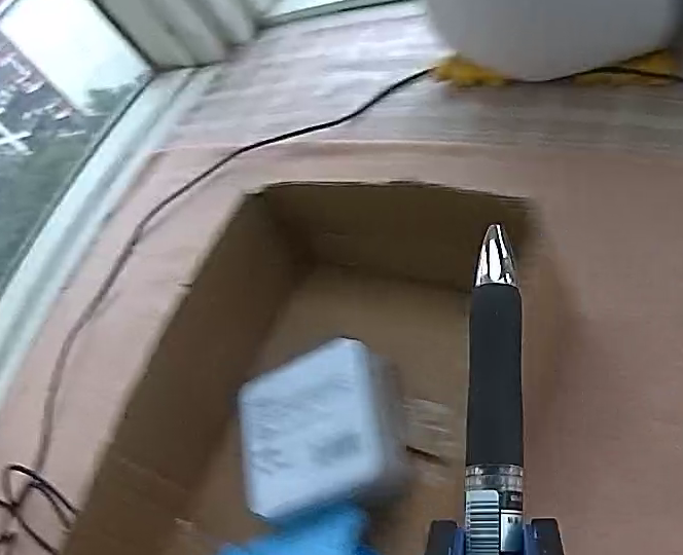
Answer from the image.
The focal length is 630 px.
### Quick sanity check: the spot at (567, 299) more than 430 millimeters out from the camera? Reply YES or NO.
NO

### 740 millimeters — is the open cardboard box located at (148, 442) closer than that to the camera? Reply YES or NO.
YES

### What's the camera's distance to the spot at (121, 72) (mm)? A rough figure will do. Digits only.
622

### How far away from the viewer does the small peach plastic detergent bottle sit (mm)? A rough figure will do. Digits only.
Small peach plastic detergent bottle not found

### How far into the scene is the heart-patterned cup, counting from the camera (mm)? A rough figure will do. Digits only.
Not in the image

